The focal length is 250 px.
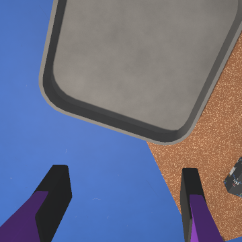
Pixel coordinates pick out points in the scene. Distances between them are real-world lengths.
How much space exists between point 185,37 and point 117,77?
0.12 metres

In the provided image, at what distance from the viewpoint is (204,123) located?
396mm

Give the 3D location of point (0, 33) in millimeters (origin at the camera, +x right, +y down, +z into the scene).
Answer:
(-168, -125, 377)

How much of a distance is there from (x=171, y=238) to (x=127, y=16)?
0.43 metres

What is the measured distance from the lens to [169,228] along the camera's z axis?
496 mm

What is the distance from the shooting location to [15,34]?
1.231ft

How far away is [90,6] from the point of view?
0.34m

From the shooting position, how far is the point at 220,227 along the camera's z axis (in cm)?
48.1

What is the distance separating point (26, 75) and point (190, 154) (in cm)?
29.4

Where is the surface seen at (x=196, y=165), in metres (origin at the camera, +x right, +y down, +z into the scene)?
(0.136, 0.079, 0.429)

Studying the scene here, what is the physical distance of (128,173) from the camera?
45.1 cm

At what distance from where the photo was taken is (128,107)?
0.40 m

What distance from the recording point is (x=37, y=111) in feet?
1.38

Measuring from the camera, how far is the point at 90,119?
376 millimetres

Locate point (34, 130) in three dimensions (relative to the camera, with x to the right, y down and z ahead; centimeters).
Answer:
(-14.3, 1.6, 43.6)
